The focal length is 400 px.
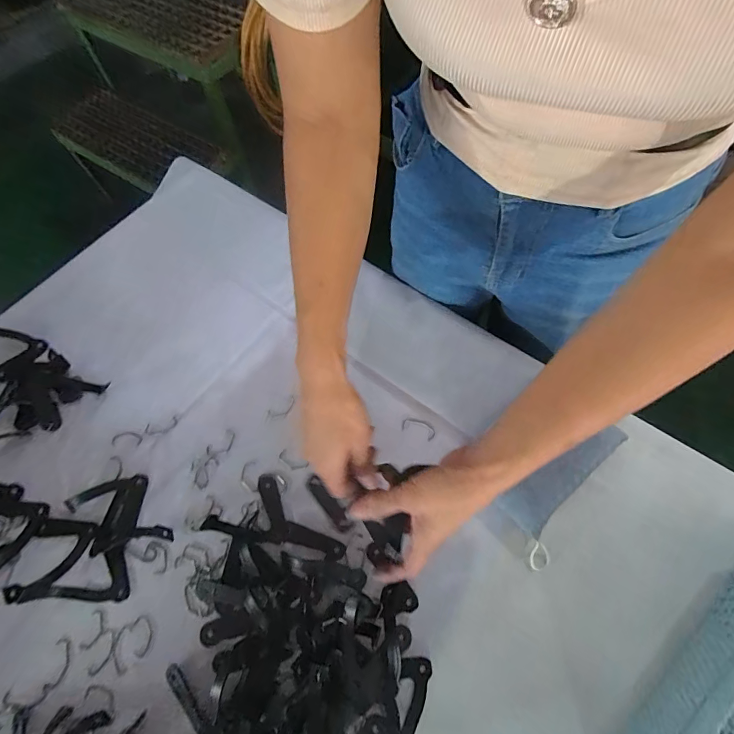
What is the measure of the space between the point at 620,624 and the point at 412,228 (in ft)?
1.532

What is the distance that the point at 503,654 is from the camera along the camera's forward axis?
1.281ft

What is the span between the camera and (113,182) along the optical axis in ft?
4.900

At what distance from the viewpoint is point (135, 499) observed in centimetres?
45.8

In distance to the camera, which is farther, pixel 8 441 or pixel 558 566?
pixel 8 441

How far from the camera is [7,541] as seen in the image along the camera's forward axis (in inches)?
17.55

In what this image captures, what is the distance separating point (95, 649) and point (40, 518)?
0.517ft

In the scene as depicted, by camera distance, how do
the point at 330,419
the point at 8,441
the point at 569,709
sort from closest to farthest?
the point at 330,419 < the point at 569,709 < the point at 8,441

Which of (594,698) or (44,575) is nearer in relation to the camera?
(594,698)

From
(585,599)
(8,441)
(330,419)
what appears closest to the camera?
(330,419)

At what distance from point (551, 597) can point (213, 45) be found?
1404 mm

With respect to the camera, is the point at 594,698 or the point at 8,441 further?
the point at 8,441

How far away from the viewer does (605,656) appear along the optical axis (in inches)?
14.84

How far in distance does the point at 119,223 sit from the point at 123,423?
13.83 inches

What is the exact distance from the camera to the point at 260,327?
55.6 centimetres

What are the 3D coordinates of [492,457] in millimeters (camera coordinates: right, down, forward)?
(92, 66, 290)

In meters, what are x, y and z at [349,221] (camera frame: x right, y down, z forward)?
(-0.014, -0.117, 0.320)

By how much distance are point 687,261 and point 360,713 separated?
446 millimetres

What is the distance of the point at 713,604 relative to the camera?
38.0 cm

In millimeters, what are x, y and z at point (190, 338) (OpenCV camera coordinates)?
(-247, -39, 559)

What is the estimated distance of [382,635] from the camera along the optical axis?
1.247ft

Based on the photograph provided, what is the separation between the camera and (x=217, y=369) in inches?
20.98
